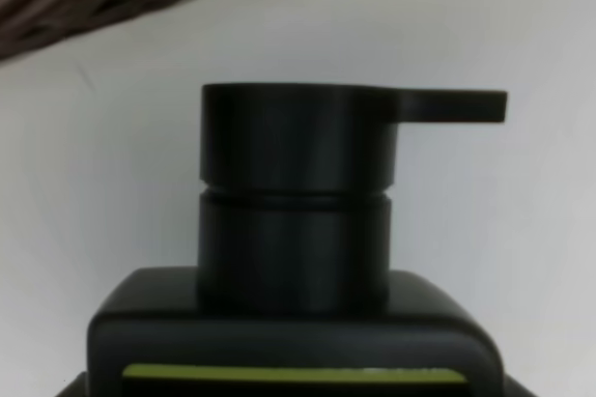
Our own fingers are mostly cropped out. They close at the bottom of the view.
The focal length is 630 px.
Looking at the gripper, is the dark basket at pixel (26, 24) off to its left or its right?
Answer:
left
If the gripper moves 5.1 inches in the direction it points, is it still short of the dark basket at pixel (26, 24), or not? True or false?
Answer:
false
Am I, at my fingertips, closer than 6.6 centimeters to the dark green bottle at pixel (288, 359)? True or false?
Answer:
true
